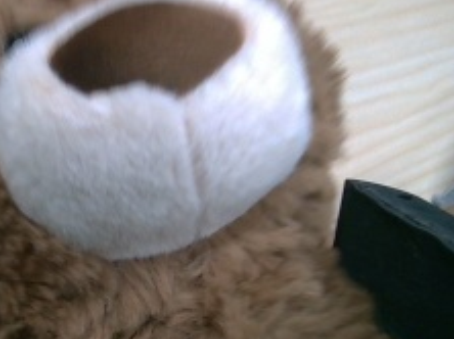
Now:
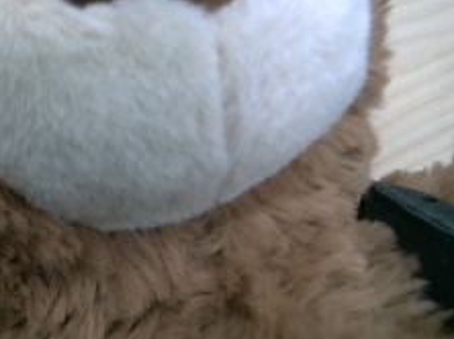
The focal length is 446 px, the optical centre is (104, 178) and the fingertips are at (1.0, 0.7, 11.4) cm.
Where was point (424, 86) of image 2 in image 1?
[404, 136]
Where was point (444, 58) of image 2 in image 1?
[422, 112]
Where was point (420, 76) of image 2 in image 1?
[401, 127]
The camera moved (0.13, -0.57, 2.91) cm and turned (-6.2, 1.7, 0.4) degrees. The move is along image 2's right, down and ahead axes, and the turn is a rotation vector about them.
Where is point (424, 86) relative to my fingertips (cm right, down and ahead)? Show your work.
In image 1: (404, 136)
Lens distortion: small
Corrected for the turn = (404, 136) rotated by (6.2, -1.7, -0.4) degrees = (389, 86)
Shift in x = 389 − 424 = -35 px
Pixels from centre = 389 − 104 = 285 px
Depth = (focal length × move right − pixels from centre × move ahead) / shift = (446 × 0.13 − 285 × 2.91) / (-35) = (57.98 − 829.35) / (-35) = -771.37 / (-35) = 22.0 cm
Right of the camera ≈ 16.0 cm
Down from the camera ≈ -4.6 cm
Offset = (right, down, depth) − fingertips = (16.0, -4.6, 22.0) − (1.0, 0.7, 11.4) = (15.0, -5.3, 10.6) cm
Between the fingers? no
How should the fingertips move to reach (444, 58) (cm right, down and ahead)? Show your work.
In image 1: (422, 112)
Lens distortion: small
Corrected for the turn = (422, 112) rotated by (6.2, -1.7, -0.4) degrees = (409, 61)
Shift in x = 409 − 444 = -35 px
Pixels from centre = 409 − 104 = 305 px
Depth = (focal length × move right − pixels from centre × move ahead) / shift = (446 × 0.13 − 305 × 2.91) / (-35) = (57.98 − 887.55) / (-35) = -829.57 / (-35) = 23.7 cm
Right of the camera ≈ 18.4 cm
Down from the camera ≈ -6.5 cm
Offset = (right, down, depth) − fingertips = (18.4, -6.5, 23.7) − (1.0, 0.7, 11.4) = (17.4, -7.2, 12.3) cm
Between the fingers? no
